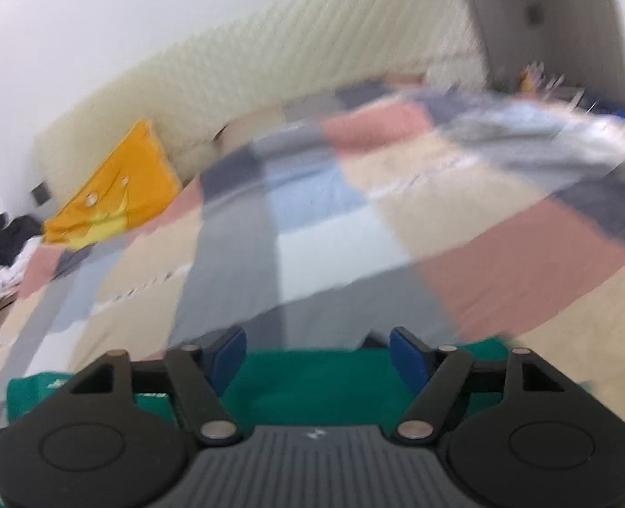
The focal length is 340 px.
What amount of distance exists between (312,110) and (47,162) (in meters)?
1.108

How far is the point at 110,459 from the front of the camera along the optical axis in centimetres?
4.3

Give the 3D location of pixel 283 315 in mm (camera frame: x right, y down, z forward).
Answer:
(-33, 69, 378)

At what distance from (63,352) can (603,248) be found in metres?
0.827

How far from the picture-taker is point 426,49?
0.958 meters

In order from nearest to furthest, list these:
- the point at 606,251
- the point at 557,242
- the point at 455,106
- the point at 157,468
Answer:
the point at 157,468 < the point at 606,251 < the point at 557,242 < the point at 455,106

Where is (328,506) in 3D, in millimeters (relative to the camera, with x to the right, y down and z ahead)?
(2, 37, 40)

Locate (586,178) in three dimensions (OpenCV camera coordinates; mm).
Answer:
(426, -118, 384)

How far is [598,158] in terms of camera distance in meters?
0.400

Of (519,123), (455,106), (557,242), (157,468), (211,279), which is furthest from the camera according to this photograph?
(455,106)

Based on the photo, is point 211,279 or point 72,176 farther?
point 72,176

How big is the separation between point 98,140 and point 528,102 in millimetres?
1418

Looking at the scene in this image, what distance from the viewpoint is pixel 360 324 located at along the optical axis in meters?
0.333

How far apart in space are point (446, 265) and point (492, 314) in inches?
3.87

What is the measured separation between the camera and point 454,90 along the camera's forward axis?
3.379ft

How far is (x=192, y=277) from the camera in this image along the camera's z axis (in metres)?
0.530

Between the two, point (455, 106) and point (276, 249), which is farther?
point (455, 106)

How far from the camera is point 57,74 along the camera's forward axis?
0.909 m

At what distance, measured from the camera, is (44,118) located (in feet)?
3.205

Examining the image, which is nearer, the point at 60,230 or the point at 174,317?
the point at 174,317

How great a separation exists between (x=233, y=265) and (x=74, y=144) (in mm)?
1042

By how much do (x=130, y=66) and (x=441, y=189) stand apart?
1.141 metres

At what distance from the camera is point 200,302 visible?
17.95 inches
